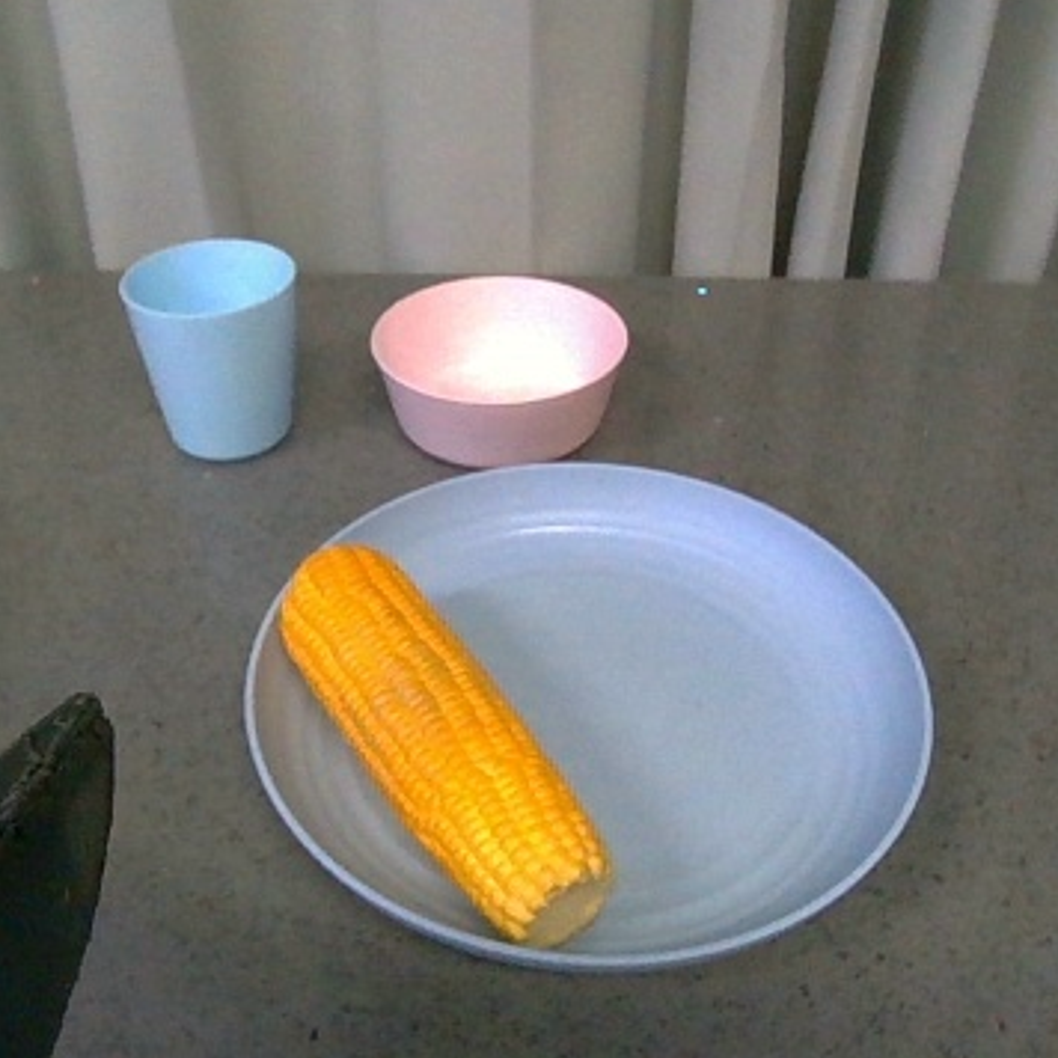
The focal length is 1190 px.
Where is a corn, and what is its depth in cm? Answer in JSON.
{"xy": [444, 741], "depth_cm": 34.2}
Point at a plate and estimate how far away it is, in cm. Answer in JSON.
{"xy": [714, 673], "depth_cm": 42.7}
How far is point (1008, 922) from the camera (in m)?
0.346
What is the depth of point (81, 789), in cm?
9.2
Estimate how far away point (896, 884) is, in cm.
35.8
